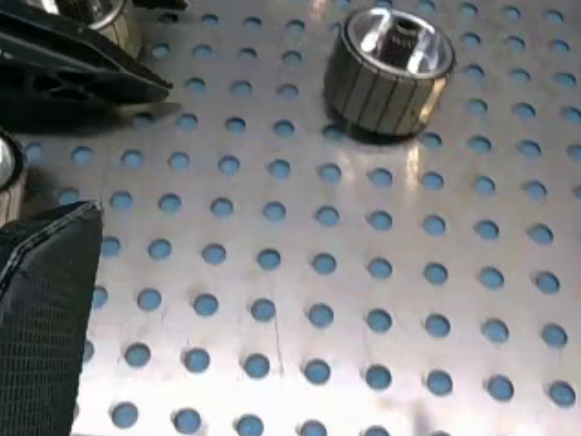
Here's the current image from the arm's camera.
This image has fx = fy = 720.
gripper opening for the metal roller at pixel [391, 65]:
0.035 meters
